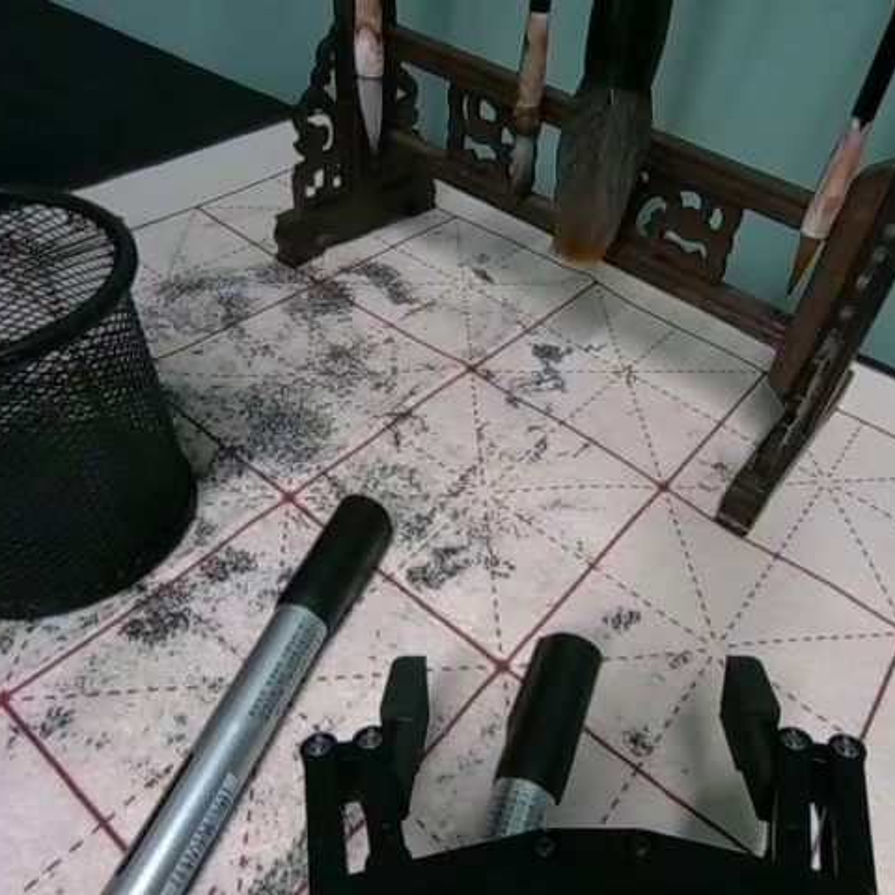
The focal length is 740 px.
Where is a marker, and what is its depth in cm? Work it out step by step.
Pixel: (549, 681)
Endpoints: (507, 729), (575, 749)
Span in pixels = √((575 - 507)² + (749 - 729)²) = 71 px
Real span ≈ 1.9 cm
Depth = focal length · real span / span in pixels = 740 · 1.9 / 71 = 19.8 cm
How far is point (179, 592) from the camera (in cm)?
22.8
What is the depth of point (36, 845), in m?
0.176
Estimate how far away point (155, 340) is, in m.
0.309
